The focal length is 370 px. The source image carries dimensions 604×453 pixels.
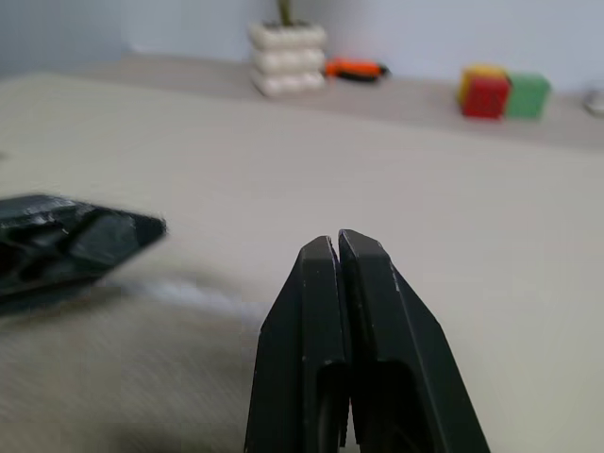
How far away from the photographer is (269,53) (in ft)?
1.477

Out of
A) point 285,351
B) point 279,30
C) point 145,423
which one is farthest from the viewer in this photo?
point 279,30

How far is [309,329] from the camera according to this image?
0.062m

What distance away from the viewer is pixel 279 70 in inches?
18.08

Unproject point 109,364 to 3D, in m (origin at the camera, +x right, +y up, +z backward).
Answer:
(-0.078, -0.057, -0.152)

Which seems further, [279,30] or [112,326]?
[279,30]

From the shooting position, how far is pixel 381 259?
76 millimetres

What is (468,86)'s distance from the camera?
405 millimetres

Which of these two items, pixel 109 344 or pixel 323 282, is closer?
pixel 323 282

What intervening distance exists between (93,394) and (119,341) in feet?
0.084

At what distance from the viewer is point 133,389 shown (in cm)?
14.3

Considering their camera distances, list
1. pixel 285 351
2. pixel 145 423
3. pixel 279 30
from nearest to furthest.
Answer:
pixel 285 351, pixel 145 423, pixel 279 30

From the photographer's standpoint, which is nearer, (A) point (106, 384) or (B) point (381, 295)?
(B) point (381, 295)

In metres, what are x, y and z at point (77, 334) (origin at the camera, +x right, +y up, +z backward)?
(-0.100, -0.049, -0.166)

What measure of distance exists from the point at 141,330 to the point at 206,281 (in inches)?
1.57

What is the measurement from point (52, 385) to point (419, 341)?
0.150m

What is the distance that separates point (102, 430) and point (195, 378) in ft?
0.116

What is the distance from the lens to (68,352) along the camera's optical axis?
15.8cm

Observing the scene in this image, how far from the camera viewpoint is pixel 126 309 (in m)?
0.179

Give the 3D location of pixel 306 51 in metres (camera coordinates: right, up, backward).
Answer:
(0.009, 0.216, -0.456)

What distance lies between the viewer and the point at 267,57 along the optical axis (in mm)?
452

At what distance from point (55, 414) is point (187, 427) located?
0.051m
